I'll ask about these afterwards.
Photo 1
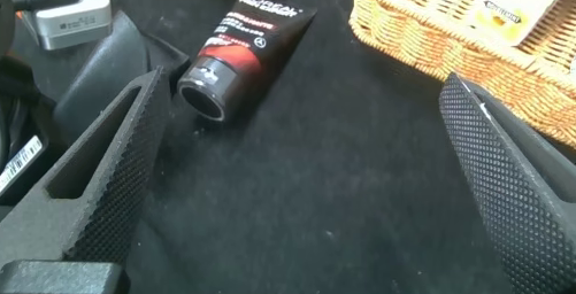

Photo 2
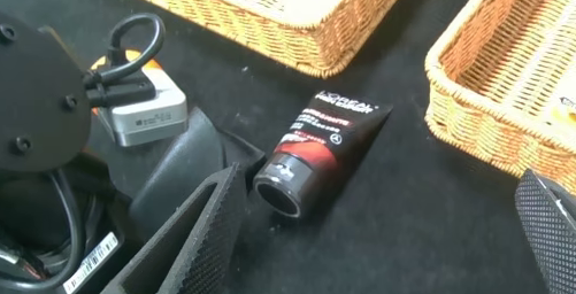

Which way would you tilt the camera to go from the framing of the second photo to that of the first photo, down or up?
Down
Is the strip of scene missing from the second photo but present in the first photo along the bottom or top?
Bottom
